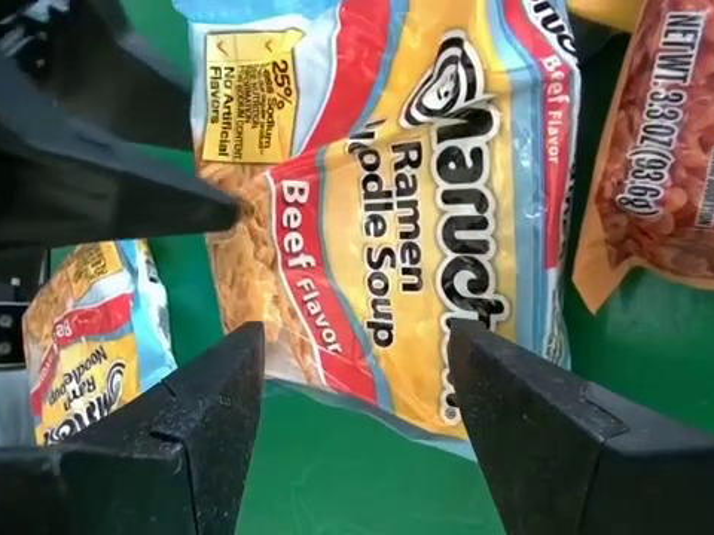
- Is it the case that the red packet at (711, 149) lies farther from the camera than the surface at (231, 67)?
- no
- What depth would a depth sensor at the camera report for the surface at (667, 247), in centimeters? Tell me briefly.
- It's roughly 11.0 centimeters from the lens.
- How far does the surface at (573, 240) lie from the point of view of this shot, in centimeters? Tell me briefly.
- I'd say 14.3 centimeters.
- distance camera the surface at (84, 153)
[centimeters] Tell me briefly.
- About 12.2 centimeters.
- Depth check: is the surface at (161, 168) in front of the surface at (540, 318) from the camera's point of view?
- no
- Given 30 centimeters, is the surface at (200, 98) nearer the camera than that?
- yes
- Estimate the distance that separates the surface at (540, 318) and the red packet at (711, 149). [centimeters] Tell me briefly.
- My estimate is 4.7 centimeters.
